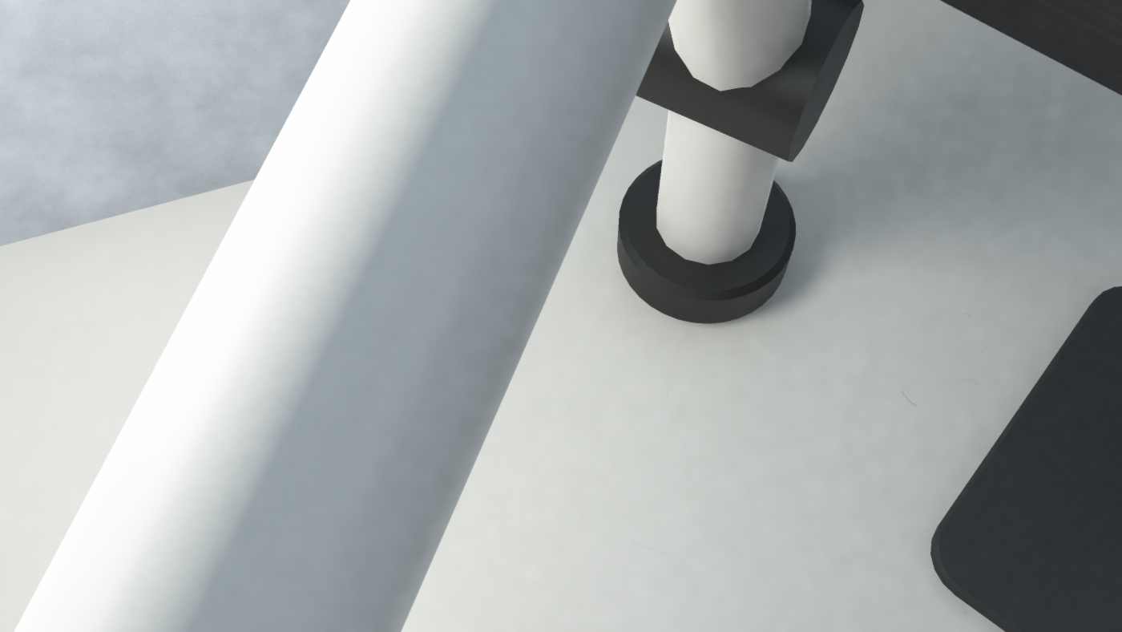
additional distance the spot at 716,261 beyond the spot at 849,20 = 0.145 m.
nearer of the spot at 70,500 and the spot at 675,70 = The spot at 675,70.
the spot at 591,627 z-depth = 0.567 m.
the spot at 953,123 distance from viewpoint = 0.711 m.
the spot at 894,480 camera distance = 0.602 m.
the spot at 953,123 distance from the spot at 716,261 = 0.205 m.
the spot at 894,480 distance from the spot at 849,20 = 0.252 m.
